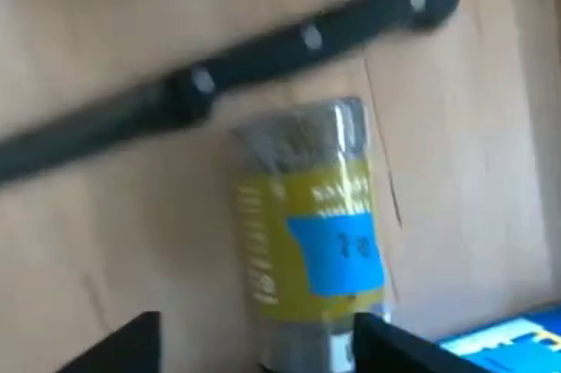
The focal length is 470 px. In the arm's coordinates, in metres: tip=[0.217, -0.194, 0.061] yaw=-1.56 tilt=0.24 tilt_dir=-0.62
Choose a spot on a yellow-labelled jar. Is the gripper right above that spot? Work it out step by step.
Yellow-labelled jar: at (306, 236)
Where the gripper would land: (216, 270)
Error right in the picture ≈ 0.022 m
Error up in the picture ≈ 0.018 m
Picture right, in the arm's axes = (cos(yaw), sin(yaw)) = (cos(-1.56), sin(-1.56)) = (0.011, -1.000)
Picture up, in the arm's axes = (-sin(yaw), cos(yaw)) = (1.000, 0.011)
Move = error right * picture right + error up * picture up = 0.022 * (0.011, -1.000) + 0.018 * (1.000, 0.011) = (0.018, -0.022) m
Target = tip + move = (0.217, -0.194) + (0.018, -0.022) = (0.235, -0.216) m
Length of the move = sqrt(0.018^2 + (-0.022)^2) = 0.028 m
Lined up (within 0.02 m)? 0.028 >= 0.02, so no
